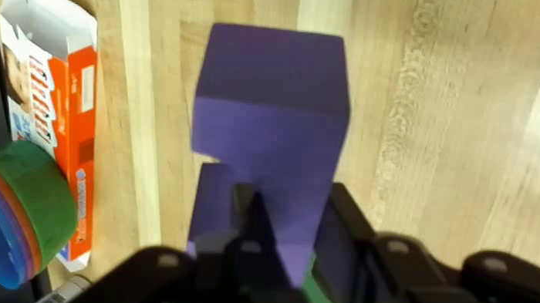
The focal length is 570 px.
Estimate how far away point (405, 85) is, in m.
0.244
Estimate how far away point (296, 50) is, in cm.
16.2
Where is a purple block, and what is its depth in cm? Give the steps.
Location: (272, 90)
Edges: (191, 136), (337, 166)
Size in pixels = √((337 - 191)² + (166 - 136)²) = 149 px
True size ≈ 4.0 cm
Distance = focal length · true size / size in pixels = 570 · 4.0 / 149 = 15.3 cm
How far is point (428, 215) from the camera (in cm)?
26.4
